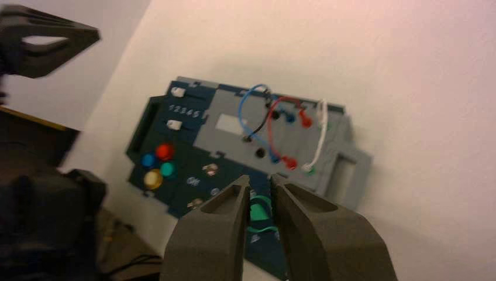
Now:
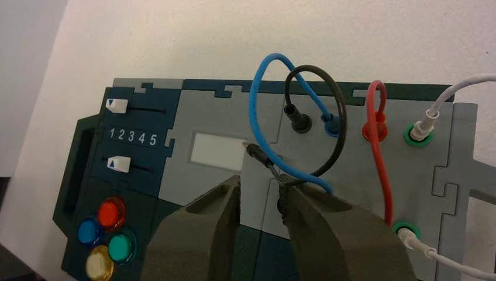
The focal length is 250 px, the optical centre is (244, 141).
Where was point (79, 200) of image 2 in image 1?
[144, 143]
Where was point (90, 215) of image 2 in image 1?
[150, 151]
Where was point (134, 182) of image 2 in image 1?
[181, 136]
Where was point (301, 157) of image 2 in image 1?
[272, 131]
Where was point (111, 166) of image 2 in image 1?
[168, 125]
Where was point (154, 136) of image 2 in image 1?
[197, 112]
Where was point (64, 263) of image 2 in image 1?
[130, 177]
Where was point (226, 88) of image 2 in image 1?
[241, 91]
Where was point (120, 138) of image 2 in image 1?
[176, 110]
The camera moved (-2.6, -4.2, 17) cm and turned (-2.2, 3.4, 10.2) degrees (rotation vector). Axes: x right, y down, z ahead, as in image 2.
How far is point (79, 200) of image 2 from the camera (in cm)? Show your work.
Same point in image 1: (144, 143)
Lens distortion: small
Corrected for the turn = (144, 143) rotated by (2.2, -3.4, -10.2) degrees = (128, 153)
Parallax in x = 128 − 79 = 49 px
Pixels from centre = 128 − 244 = -116 px
Depth = (focal length × move right − pixels from centre × move ahead) / parallax = (250 × (-2.6) − (-116) × 17) / 49 = (-650 − (-1972)) / 49 = 1322 / 49 = 27.0 cm
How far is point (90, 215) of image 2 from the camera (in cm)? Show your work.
Same point in image 1: (150, 151)
Lens distortion: small
Corrected for the turn = (150, 151) rotated by (2.2, -3.4, -10.2) degrees = (135, 160)
Parallax in y = 160 − 215 = -55 px
Pixels from centre = 160 − 141 = 19 px
Depth = (focal length × move down − pixels from centre × move ahead) / parallax = (250 × (-4.2) − 19 × 17) / (-55) = (-1050 − 323) / (-55) = -1373 / (-55) = 25.0 cm
